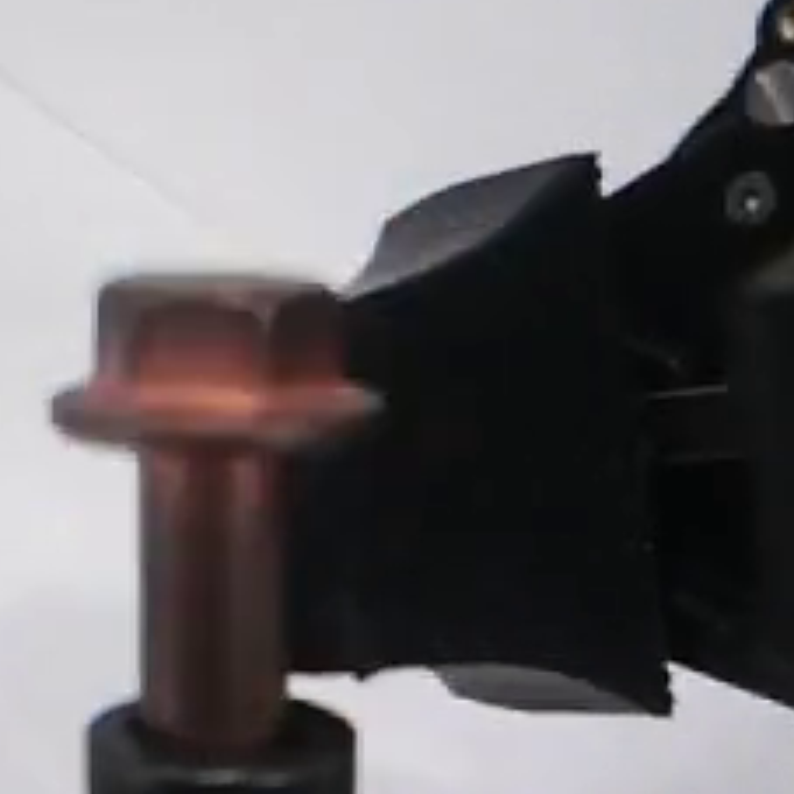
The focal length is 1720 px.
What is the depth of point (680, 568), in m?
0.175
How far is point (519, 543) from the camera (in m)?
0.155
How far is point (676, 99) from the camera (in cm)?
66.0
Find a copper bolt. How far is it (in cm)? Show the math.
Position in the image: (215, 379)
Endpoints: (143, 642), (252, 277)
Apparent span = sqrt((252 - 143)^2 + (642 - 277)^2) = 381 px
Physical span: about 2.4 cm
Depth = focal length * physical span / apparent span = 1720 * 2.4 / 381 = 10.8 cm
